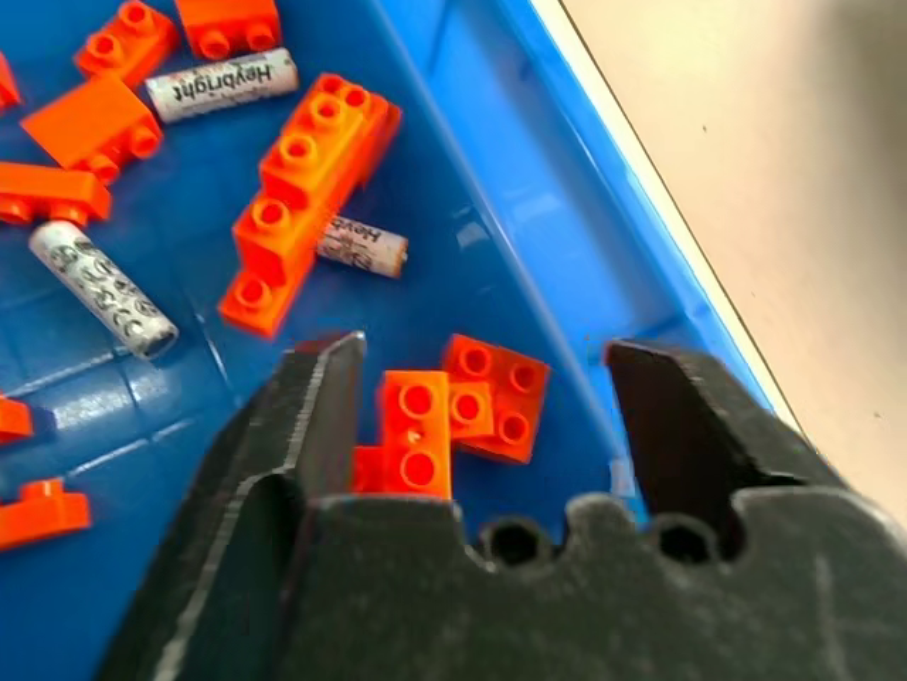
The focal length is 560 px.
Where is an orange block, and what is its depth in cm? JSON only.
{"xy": [306, 183], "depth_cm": 15.7}
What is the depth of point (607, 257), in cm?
17.1
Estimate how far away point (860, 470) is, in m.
0.203
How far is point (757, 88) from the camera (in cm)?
25.1
